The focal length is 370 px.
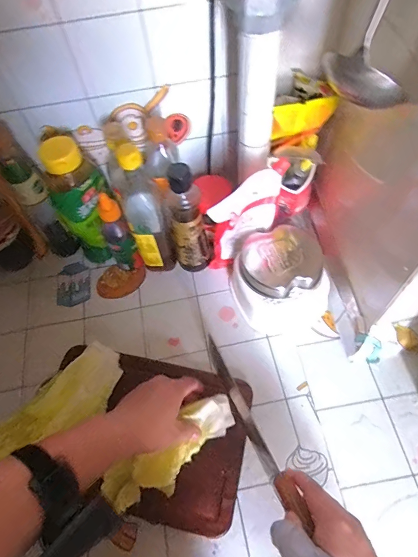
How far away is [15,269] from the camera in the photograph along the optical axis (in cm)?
67.6

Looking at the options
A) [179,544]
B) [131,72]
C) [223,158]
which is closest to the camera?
[179,544]

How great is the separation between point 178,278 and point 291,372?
25.0 cm

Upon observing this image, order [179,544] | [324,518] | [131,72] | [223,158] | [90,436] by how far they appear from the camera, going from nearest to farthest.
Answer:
[324,518] → [90,436] → [179,544] → [131,72] → [223,158]

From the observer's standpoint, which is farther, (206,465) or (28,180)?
(28,180)

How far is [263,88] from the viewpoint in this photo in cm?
47.6

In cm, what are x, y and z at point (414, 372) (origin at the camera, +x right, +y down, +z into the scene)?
(30.8, 14.0, 55.5)

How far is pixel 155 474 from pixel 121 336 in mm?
239

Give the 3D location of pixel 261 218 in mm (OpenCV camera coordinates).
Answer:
(85, -97, 594)

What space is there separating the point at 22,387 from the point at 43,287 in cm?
17.8

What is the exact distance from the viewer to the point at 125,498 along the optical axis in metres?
0.462

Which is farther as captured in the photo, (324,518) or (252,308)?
(252,308)

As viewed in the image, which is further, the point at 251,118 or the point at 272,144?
the point at 272,144

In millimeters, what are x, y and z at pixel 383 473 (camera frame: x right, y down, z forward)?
(232, 259, 494)

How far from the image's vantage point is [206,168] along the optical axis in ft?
2.192

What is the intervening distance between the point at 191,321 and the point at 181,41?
1.370 ft

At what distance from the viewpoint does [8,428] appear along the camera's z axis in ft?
1.511

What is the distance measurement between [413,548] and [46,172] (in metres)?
0.685

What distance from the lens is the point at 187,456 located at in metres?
0.478

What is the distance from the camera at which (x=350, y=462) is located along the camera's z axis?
19.79 inches

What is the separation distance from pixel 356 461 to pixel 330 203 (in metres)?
0.401

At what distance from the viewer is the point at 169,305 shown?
64.5 cm

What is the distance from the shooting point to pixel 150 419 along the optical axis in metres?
0.430
